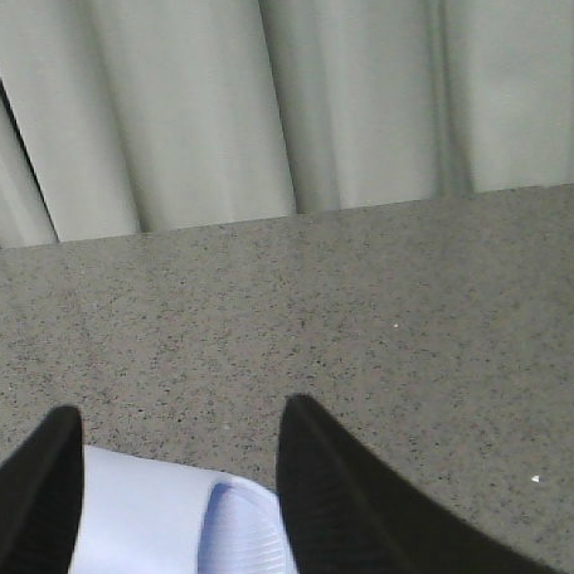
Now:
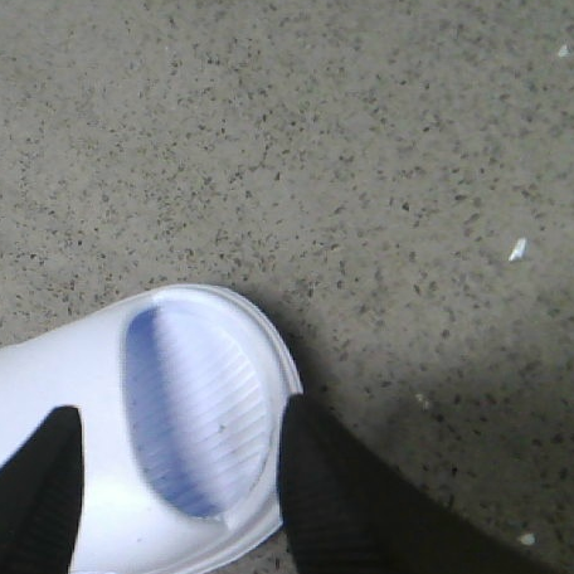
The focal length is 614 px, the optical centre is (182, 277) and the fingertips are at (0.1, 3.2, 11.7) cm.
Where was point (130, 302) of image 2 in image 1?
[216, 473]
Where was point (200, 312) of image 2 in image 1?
[261, 504]
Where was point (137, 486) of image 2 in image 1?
out of view
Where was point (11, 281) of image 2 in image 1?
[116, 418]
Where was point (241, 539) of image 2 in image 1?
out of view
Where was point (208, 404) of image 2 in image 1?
[239, 564]
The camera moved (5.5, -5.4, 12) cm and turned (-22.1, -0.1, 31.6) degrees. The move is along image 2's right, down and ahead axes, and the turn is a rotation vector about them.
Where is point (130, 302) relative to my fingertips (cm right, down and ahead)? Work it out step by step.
Match in image 1: (216, 473)
Lens distortion: small
Corrected for the turn = (216, 473) rotated by (22.1, 0.1, -31.6) degrees = (247, 196)
Parallax in x = 247 - 130 = 117 px
Pixels from centre = 247 - 182 = 65 px
Depth = (focal length * move right - pixels from centre * move ahead) / parallax = (614 * 5.5 - 65 * 12) / 117 = (3377 - 780) / 117 = 2597 / 117 = 22.2 cm
Right of the camera = (x - centre x) * depth / focal length = (130 - 182) * 22.2 / 614 = -1.9 cm
Down from the camera = (y - centre y) * depth / focal length = (302 - 277) * 22.2 / 614 = 0.9 cm
Offset = (right, down, depth) - fingertips = (-1.9, 0.9, 22.2) - (0.1, 3.2, 11.7) = (-2.0, -2.3, 10.5) cm
Between the fingers? no
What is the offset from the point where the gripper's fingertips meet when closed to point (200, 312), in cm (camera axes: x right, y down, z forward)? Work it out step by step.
Match in image 1: (261, 504)
Lens distortion: small
Corrected for the turn = (261, 504) rotated by (22.1, 0.1, -31.6) degrees = (298, 198)
Parallax in y = 198 - 312 = -114 px
Pixels from centre = 198 - 277 = -79 px
Depth = (focal length * move down - pixels from centre * move ahead) / parallax = (614 * (-5.4) - (-79) * 12) / (-114) = (-3315.6 - (-948)) / (-114) = -2367.6 / (-114) = 20.8 cm
Right of the camera = (x - centre x) * depth / focal length = (200 - 182) * 20.8 / 614 = 0.6 cm
Down from the camera = (y - centre y) * depth / focal length = (312 - 277) * 20.8 / 614 = 1.2 cm
Offset = (right, down, depth) - fingertips = (0.6, 1.2, 20.8) - (0.1, 3.2, 11.7) = (0.5, -2.0, 9.1) cm
Between the fingers? no
